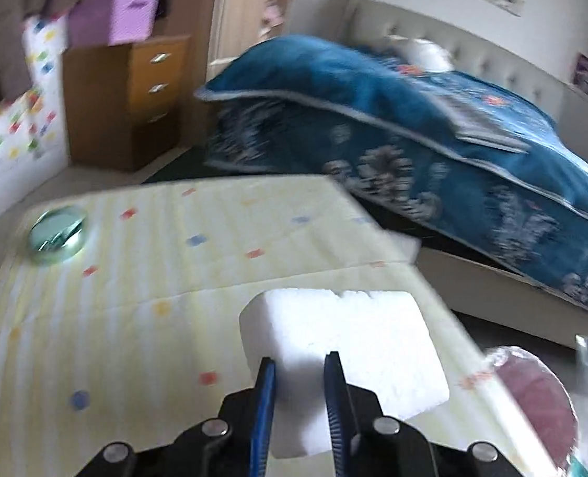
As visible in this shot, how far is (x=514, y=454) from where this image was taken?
0.162 metres

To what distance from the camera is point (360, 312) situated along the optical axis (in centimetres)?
14.4

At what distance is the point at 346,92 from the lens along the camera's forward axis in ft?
1.536

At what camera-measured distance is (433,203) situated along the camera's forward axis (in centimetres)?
56.0

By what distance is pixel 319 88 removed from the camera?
471 mm

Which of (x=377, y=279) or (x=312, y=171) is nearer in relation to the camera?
(x=377, y=279)

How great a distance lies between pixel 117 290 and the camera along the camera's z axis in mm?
239

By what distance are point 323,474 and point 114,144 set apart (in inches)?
56.99

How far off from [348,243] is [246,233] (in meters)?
0.109

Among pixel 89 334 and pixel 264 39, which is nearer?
pixel 89 334

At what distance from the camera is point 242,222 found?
1.135 ft

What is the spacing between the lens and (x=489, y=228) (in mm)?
545

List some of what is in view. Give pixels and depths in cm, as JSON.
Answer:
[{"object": "round shiny dish", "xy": [57, 236], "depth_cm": 25.2}, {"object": "white foam block", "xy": [342, 340], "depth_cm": 12.9}, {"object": "yellow striped tablecloth", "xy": [117, 303], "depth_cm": 22.8}]

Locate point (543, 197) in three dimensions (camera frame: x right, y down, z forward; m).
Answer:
(0.466, -0.101, 0.473)

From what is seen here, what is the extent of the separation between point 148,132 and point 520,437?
59.94 inches

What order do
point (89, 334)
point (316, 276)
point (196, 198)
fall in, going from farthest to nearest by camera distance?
point (196, 198) > point (316, 276) > point (89, 334)

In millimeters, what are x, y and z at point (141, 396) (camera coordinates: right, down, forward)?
(-99, 97, 171)

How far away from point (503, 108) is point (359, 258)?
6.477ft
